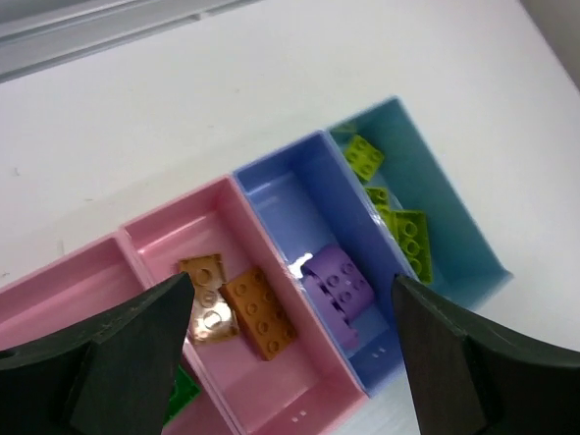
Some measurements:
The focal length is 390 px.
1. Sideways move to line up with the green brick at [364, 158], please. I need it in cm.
5.7 cm to the right.
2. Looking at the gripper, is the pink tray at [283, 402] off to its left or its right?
Left.
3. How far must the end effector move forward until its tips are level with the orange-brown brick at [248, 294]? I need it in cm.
Approx. 6.5 cm.
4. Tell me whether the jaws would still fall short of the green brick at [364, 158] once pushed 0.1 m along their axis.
Yes.
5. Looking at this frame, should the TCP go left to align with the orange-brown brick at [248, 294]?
Yes.
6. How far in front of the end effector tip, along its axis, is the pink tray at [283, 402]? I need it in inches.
Approx. 0.3 in.
